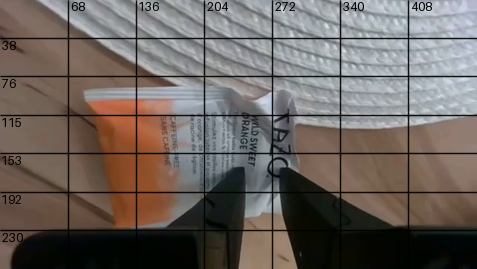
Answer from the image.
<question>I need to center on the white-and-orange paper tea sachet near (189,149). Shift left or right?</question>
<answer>left</answer>
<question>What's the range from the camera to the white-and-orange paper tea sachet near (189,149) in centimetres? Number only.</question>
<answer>9.9</answer>
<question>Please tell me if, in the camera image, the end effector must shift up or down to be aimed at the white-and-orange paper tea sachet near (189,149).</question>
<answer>up</answer>
